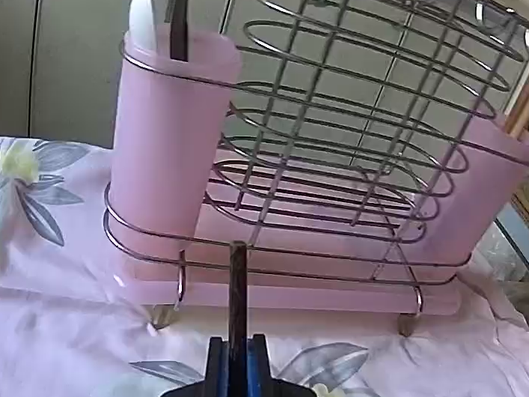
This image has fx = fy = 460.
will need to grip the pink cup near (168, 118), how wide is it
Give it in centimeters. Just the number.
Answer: 5.7
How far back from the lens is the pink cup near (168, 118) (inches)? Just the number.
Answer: 8.8
